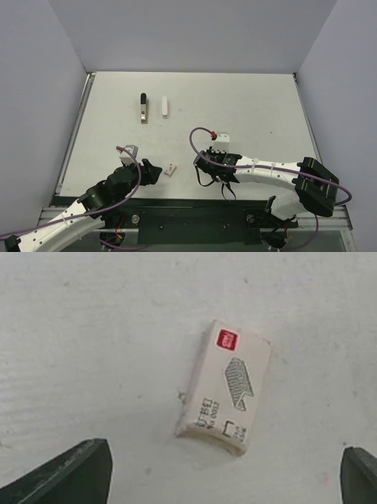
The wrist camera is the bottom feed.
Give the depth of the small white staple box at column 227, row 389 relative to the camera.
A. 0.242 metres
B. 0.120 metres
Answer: A
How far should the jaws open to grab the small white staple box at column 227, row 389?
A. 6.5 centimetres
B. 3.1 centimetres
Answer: B
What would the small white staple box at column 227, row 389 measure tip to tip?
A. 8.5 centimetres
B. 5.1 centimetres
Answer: B
